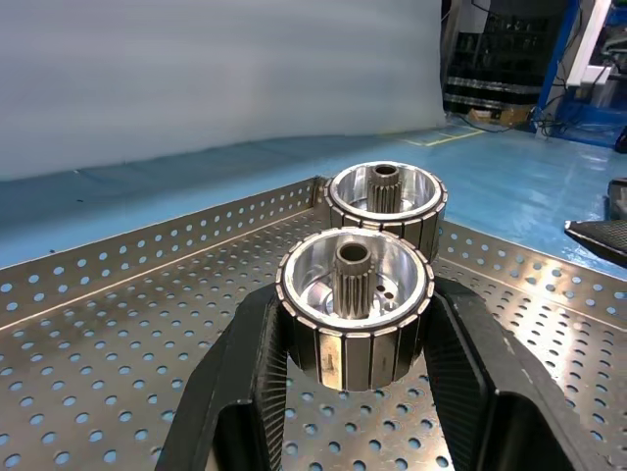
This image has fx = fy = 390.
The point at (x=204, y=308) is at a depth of 12 in.
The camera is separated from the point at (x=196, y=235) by 15 in.
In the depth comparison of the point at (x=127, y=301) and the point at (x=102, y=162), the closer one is the point at (x=127, y=301).
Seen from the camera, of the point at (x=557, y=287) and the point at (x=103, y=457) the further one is the point at (x=557, y=287).
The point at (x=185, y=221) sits 14 in from the camera.
